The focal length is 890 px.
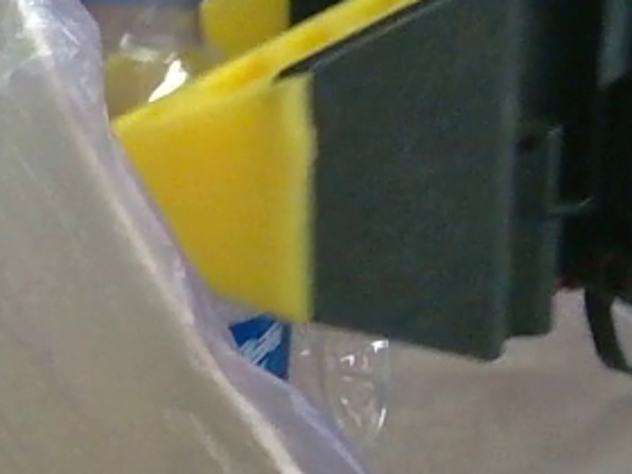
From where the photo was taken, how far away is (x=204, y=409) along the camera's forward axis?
8.7 cm

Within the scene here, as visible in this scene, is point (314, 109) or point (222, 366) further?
point (314, 109)

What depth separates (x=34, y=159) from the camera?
0.088 meters

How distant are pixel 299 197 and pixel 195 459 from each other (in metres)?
0.043

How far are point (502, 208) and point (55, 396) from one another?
0.236 feet

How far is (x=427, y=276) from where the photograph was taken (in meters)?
0.132

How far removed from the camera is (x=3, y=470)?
9.7 centimetres

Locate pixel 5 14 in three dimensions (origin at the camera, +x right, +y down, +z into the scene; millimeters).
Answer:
(-32, -23, 89)

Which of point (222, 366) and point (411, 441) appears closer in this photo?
point (222, 366)

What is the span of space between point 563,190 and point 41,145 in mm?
90

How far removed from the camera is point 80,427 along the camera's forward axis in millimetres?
92

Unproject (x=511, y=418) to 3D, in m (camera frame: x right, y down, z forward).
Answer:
(0.060, 0.057, 0.291)

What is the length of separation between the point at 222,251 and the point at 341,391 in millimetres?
174

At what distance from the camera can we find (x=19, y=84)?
0.289 feet

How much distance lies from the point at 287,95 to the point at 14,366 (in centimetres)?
4.9

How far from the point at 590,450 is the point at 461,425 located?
38 mm

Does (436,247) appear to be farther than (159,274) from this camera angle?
Yes

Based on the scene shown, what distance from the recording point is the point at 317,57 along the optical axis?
12.0cm

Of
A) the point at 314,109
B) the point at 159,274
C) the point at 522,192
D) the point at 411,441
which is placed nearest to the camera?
the point at 159,274

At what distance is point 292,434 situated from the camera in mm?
89

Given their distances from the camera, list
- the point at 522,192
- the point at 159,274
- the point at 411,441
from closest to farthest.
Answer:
the point at 159,274 → the point at 522,192 → the point at 411,441

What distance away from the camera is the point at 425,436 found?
0.292 m

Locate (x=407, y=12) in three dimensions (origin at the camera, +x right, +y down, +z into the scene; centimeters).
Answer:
(1.2, -3.0, 12.3)
